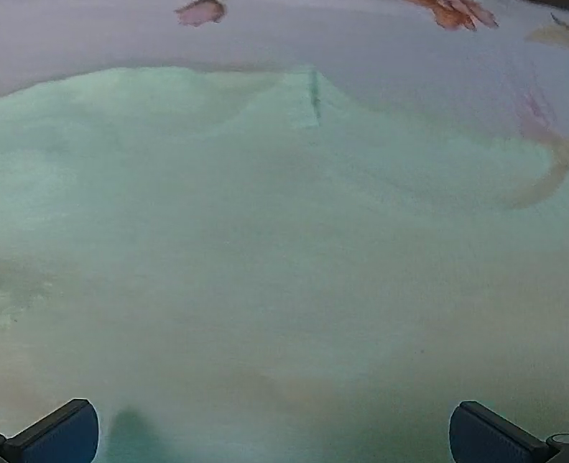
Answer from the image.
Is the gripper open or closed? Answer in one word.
Open
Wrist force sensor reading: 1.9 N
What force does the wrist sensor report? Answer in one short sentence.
The wrist sensor reports a force of 1.9 N.
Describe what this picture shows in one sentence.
A pale green piece of cloth lies spread out on a light purple surface with a floral pattern, with two dark gripper fingertips at the bottom corners.
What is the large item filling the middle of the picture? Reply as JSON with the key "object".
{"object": "pale green cloth"}
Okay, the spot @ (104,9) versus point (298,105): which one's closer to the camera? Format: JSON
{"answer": "point (298,105)"}
